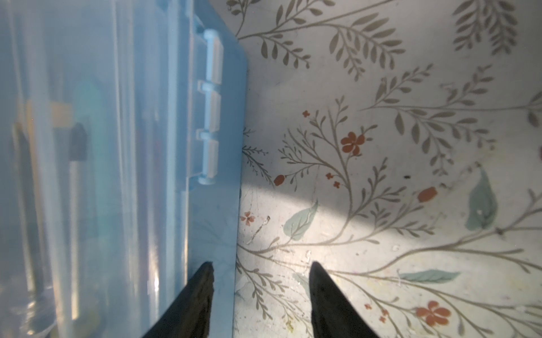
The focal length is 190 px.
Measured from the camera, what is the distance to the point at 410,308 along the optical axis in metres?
0.117

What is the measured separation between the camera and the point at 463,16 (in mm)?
93

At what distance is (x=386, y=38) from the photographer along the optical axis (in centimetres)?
10.3

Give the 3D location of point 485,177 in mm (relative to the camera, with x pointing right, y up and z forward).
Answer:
(116, -6, 98)

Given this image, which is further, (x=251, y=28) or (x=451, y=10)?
(x=251, y=28)

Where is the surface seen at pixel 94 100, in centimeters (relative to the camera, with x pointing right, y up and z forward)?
(-5.7, 2.1, 6.5)

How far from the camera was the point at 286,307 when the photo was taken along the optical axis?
143mm

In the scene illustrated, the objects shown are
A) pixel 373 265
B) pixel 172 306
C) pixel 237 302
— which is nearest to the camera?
pixel 172 306

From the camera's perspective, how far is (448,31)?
9.5cm

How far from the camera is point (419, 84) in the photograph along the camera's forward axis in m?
0.101

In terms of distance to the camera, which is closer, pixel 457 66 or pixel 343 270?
pixel 457 66

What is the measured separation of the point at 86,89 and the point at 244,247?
0.419 feet

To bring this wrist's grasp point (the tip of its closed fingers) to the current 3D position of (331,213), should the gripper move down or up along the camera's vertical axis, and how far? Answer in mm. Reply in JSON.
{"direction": "up", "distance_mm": 20}

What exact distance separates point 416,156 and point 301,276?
0.103 meters

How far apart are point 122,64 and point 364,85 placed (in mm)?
115

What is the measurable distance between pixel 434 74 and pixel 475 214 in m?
0.073

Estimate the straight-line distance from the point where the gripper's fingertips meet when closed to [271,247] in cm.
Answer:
4.8

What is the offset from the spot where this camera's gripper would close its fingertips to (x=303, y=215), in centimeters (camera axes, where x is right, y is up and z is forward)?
(3.0, 1.8, 3.6)

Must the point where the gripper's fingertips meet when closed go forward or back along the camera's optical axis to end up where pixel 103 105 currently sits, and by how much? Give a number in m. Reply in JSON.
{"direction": "back", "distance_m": 0.028}

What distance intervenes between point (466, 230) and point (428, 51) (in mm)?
92

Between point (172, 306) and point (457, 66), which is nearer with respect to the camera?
point (172, 306)

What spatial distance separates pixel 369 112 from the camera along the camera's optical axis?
0.110 m

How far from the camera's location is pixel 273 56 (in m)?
0.123

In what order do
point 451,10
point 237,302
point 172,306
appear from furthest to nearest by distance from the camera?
1. point 237,302
2. point 451,10
3. point 172,306

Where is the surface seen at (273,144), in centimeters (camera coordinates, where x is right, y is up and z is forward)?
(0.9, 1.3, 13.0)

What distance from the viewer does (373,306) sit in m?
0.123
